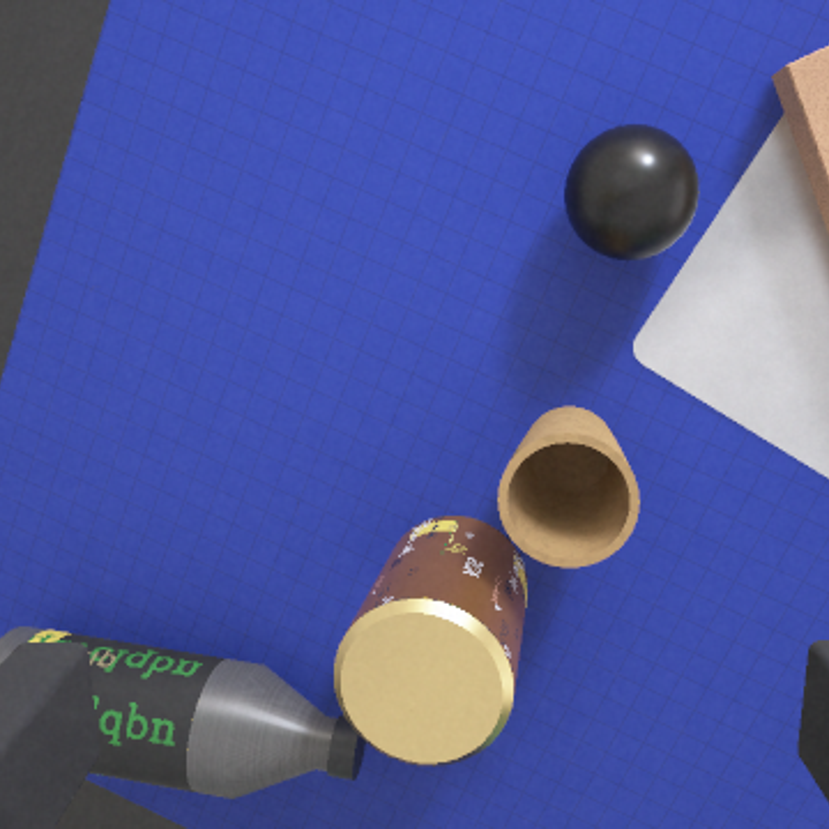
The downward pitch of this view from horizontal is 74 deg.
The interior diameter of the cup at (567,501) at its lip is 4.9cm.
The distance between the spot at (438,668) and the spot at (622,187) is 20.5cm.
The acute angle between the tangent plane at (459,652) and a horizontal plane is 0 deg.
